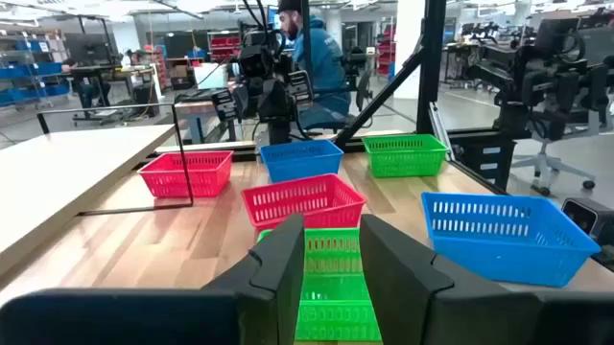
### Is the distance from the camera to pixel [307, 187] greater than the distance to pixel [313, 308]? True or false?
true

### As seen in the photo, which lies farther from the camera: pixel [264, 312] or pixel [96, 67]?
pixel [96, 67]

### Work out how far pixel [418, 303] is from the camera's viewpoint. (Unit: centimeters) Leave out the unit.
6.4

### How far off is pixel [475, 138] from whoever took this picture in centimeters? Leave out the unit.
78.5

